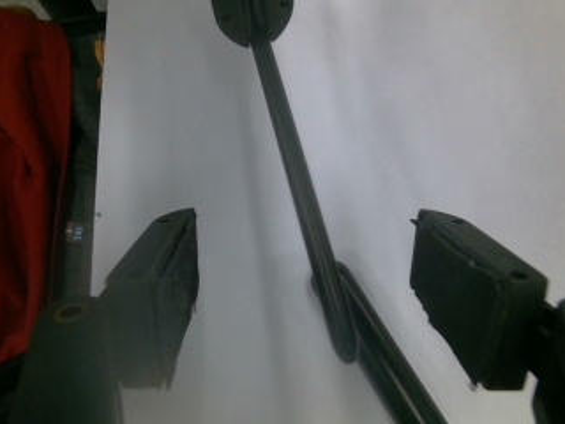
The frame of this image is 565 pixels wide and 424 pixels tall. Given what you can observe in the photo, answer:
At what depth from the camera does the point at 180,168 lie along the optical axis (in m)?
0.17

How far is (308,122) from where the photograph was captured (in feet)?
0.56

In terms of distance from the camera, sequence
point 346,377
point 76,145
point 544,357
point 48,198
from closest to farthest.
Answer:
point 544,357, point 346,377, point 48,198, point 76,145

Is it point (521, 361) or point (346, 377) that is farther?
point (346, 377)

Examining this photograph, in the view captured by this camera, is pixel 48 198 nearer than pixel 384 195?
No

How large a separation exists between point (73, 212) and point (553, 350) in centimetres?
26.3

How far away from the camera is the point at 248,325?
6.37 inches

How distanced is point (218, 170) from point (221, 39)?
63 mm

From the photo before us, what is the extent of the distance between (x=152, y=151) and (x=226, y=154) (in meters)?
0.04

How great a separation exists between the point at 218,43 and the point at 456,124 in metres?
0.11

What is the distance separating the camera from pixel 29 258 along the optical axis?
0.22 meters

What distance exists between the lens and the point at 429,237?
3.52 inches

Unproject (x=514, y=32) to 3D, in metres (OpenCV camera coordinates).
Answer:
(0.100, -0.077, 0.167)

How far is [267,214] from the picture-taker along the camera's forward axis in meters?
0.17

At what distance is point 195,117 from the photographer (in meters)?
0.18

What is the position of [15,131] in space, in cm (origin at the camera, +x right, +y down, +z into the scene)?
(-16.3, -4.9, 22.7)

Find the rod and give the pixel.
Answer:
[299, 186]

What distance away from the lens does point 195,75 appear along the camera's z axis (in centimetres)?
17.8
